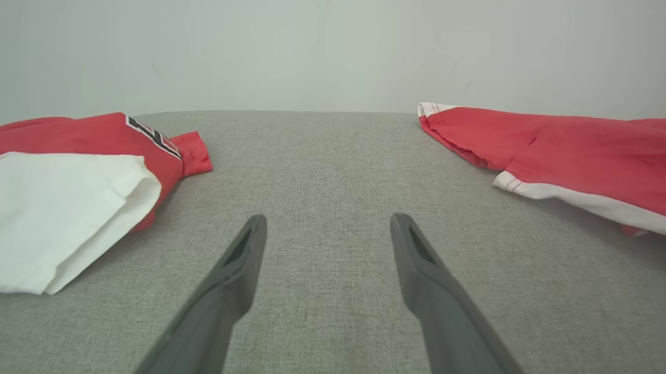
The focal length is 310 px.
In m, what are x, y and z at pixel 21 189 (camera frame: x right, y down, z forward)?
(-0.207, 0.001, 0.190)

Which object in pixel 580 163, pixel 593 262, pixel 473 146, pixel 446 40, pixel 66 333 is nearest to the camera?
pixel 66 333

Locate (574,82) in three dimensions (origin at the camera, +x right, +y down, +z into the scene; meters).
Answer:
(0.474, -0.207, 0.612)

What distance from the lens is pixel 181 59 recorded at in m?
0.588

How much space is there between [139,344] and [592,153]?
0.366m

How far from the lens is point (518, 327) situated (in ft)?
0.566

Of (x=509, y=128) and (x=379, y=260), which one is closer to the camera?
(x=379, y=260)

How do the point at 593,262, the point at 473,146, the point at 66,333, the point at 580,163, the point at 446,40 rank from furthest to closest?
the point at 446,40, the point at 473,146, the point at 580,163, the point at 593,262, the point at 66,333

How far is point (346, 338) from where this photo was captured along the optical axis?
16.6 centimetres

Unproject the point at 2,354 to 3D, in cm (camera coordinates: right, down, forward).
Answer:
(-19.0, 9.5, 15.0)

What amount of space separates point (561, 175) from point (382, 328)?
0.196 metres

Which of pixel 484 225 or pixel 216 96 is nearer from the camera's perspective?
pixel 484 225

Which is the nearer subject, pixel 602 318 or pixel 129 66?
pixel 602 318

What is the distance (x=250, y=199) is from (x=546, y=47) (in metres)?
0.627

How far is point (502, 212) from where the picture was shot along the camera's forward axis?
0.248 meters

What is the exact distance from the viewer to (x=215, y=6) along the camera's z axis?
544mm

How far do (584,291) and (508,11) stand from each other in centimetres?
53.9

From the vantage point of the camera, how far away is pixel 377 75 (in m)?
0.607

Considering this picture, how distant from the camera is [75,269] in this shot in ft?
0.604

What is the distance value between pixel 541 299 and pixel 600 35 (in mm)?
629

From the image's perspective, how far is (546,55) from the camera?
58.8 centimetres

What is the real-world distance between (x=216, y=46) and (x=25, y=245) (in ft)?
1.632

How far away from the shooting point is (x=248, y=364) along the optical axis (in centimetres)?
15.3
